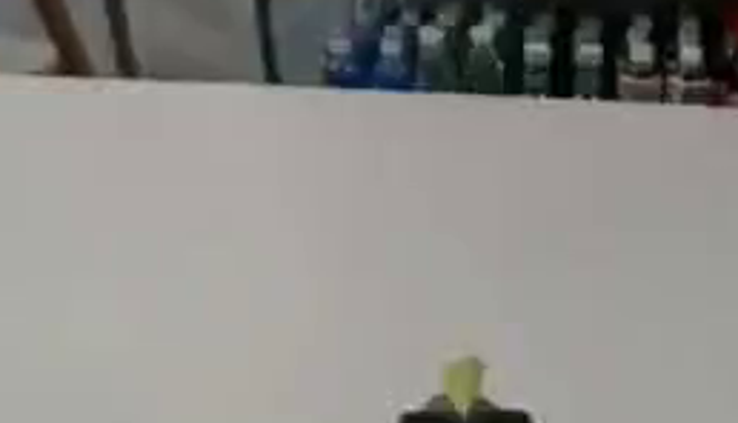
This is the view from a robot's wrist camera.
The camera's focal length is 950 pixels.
> How much extra depth does the point at <667, 27> have over the point at <193, 301>?
(A) 6308 millimetres
(B) 3404 millimetres
(C) 1837 millimetres
(D) 991 millimetres
D
> The point at <267, 238> is how far from the camera?
(A) 240 millimetres
(B) 917 millimetres
(C) 469 millimetres
C
> Which is closest to the camera between the point at <364, 412> and the point at <433, 175>?
(A) the point at <364, 412>
(B) the point at <433, 175>
A
